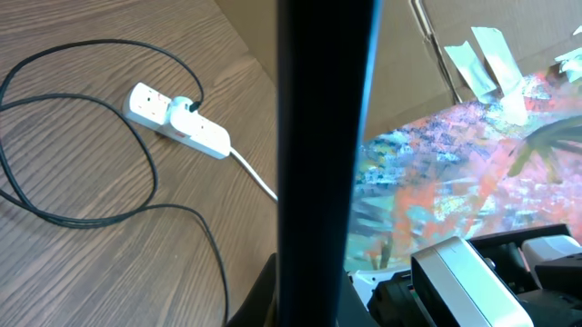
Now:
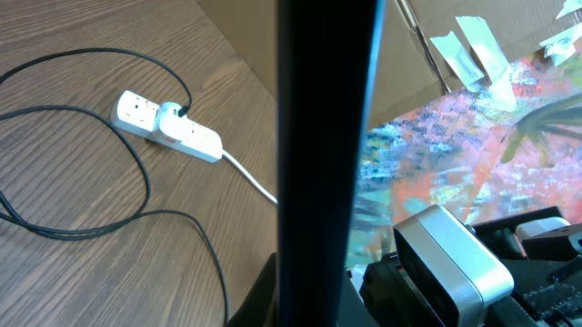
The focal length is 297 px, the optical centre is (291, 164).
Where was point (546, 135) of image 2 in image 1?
[555, 151]
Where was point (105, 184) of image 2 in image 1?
[113, 175]
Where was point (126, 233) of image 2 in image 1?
[132, 225]
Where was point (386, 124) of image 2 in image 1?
[395, 131]
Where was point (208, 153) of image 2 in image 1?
[216, 149]
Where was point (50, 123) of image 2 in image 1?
[63, 111]
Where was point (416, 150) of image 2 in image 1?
[422, 158]
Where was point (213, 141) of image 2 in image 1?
[221, 137]
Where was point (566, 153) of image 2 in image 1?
[576, 170]
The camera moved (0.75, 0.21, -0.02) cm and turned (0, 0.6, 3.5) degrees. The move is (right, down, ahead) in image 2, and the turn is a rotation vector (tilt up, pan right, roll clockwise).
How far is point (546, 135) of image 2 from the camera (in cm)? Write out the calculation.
Same point in image 1: (555, 151)
Lens distortion: small
Without the rotation = (555, 151) rotated by (0, -0.6, -3.5) degrees = (548, 135)
Disparity in x = 548 − 546 = 2 px, too small to triangulate
Estimated depth ≈ 90.9 cm
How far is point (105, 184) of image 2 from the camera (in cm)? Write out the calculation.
Same point in image 1: (113, 175)
Lens distortion: small
Without the rotation = (113, 175) rotated by (0, -0.6, -3.5) degrees = (110, 186)
Disparity in x = 110 − 105 = 5 px, too small to triangulate
Estimated depth ≈ 41.1 cm
